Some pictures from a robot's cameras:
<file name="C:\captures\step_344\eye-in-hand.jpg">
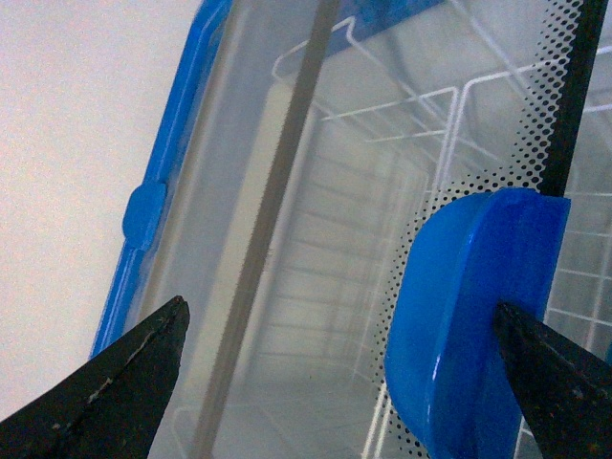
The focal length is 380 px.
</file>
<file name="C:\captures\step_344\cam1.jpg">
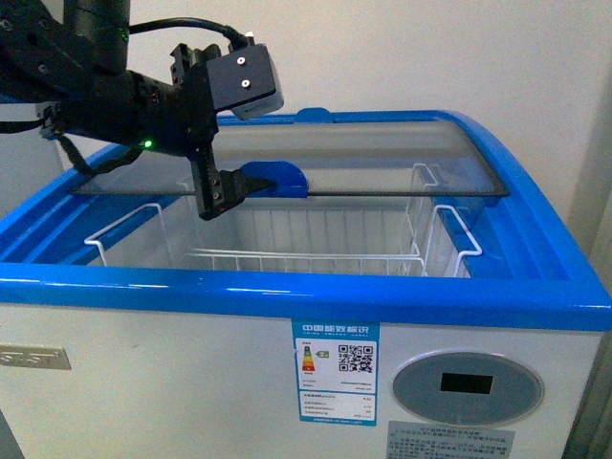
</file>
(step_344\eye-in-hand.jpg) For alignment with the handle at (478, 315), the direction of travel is right.
